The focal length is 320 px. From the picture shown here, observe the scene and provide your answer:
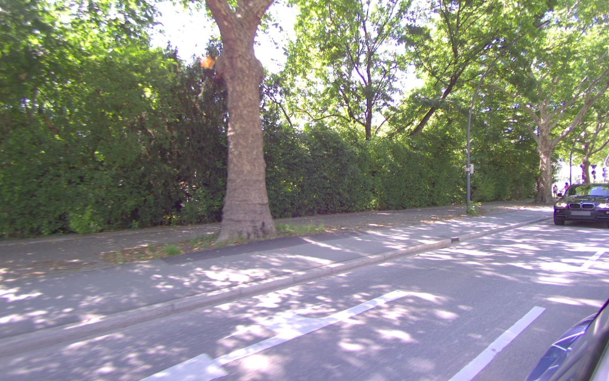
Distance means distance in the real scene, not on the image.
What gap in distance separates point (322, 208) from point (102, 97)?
9372 millimetres

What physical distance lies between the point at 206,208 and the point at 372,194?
9.08m

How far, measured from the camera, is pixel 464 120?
18.6 meters

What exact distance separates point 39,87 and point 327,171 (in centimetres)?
986

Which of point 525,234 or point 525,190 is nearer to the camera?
point 525,234

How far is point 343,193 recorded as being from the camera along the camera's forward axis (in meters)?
15.1

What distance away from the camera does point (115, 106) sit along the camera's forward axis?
350 inches

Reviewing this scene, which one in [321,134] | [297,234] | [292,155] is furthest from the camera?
[321,134]

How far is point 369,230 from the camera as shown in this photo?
953 cm

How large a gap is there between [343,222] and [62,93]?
9248 millimetres

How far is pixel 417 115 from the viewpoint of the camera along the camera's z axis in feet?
61.5

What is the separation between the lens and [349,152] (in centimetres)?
1452

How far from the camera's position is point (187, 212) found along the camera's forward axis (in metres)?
10.3

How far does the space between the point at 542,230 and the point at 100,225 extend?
1429 centimetres

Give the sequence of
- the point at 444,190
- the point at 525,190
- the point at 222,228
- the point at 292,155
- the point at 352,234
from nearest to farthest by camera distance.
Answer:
1. the point at 222,228
2. the point at 352,234
3. the point at 292,155
4. the point at 444,190
5. the point at 525,190

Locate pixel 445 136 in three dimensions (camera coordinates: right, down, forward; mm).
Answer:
(8166, -2988, 18796)

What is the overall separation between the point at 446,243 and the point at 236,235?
553 centimetres

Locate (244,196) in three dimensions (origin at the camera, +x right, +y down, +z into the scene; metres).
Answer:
(-1.42, 0.13, 7.58)

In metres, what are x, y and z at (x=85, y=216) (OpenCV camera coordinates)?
(-5.67, 0.64, 8.36)

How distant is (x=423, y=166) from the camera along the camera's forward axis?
18957 millimetres

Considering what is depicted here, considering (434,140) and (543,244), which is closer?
(543,244)

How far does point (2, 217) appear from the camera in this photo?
7.40 meters

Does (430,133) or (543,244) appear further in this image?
(430,133)
